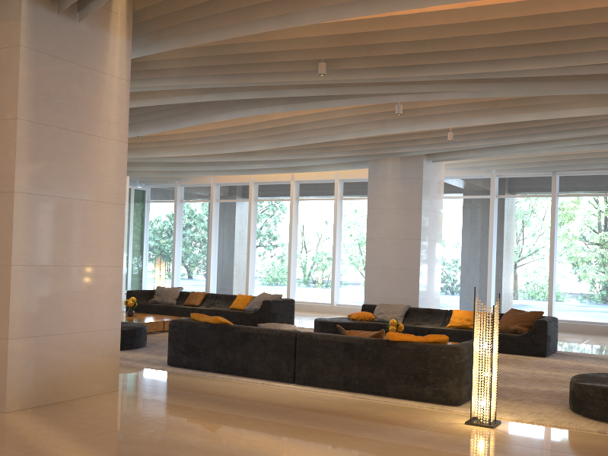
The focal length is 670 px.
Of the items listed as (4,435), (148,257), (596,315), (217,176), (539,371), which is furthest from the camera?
(148,257)

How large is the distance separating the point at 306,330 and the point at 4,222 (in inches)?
310

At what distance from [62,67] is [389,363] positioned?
4.18 m

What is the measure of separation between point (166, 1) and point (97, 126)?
1403 millimetres

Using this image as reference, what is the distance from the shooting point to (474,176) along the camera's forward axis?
51.9ft

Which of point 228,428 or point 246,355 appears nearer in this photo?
point 228,428

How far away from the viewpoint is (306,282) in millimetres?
18175

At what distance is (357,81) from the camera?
26.4ft

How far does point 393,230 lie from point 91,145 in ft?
27.7

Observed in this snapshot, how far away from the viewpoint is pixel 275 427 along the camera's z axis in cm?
551

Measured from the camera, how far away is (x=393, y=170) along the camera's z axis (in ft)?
46.3

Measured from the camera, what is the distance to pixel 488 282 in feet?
50.3

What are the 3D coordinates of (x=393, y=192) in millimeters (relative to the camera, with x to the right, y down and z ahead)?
(1863, -746, 14077)

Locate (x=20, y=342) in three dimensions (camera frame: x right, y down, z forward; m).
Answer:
(-2.44, 0.99, 5.91)

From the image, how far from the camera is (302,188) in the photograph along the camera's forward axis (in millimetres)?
18422

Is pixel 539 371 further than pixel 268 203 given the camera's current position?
No

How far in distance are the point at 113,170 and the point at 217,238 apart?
13.1 m

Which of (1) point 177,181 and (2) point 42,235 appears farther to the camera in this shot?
(1) point 177,181

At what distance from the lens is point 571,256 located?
14.6 m

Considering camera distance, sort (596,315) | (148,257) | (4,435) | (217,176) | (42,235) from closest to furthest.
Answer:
(4,435), (42,235), (596,315), (217,176), (148,257)

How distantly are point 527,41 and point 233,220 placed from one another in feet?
44.4

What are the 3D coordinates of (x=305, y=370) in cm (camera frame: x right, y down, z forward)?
(2, 154, 726)

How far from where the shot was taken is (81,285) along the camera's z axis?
6.46 m
